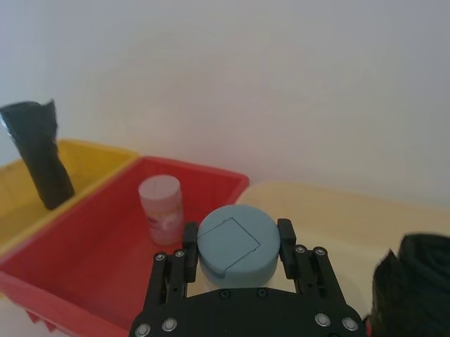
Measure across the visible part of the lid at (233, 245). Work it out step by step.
True size ≈ 4.6 cm
Opposite edges: (198, 247), (280, 244)
Size in pixels = √((280 - 198)² + (247 - 244)²) = 82 px
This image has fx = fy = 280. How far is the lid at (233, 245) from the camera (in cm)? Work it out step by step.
Distance from the camera = focal length × true size / size in pixels = 280 × 4.6 / 82 = 15.7 cm
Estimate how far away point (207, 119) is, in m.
0.440
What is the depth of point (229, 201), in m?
0.358
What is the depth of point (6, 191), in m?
0.409
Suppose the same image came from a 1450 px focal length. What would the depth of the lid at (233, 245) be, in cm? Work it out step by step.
Distance from the camera = focal length × true size / size in pixels = 1450 × 4.6 / 82 = 81.3 cm
